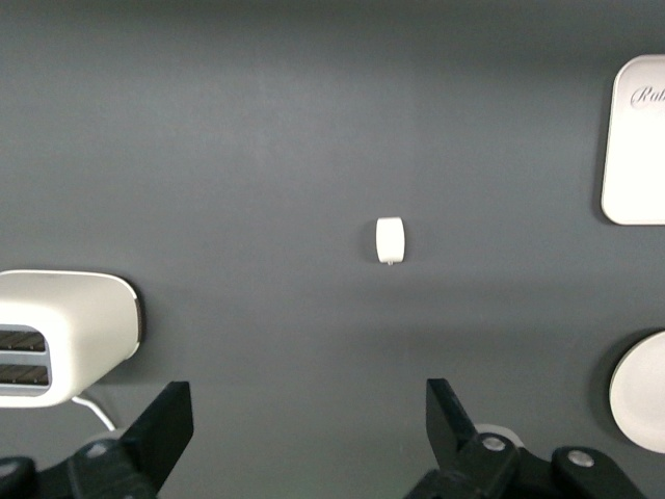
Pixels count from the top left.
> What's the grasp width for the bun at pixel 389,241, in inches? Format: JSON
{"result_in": 1.6}
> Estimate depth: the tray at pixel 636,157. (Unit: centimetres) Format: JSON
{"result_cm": 55.3}
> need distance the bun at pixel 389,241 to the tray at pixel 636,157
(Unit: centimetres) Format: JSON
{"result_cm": 36.2}
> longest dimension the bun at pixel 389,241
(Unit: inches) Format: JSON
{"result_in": 2.6}
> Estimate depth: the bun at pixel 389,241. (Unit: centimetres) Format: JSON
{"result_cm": 55.6}
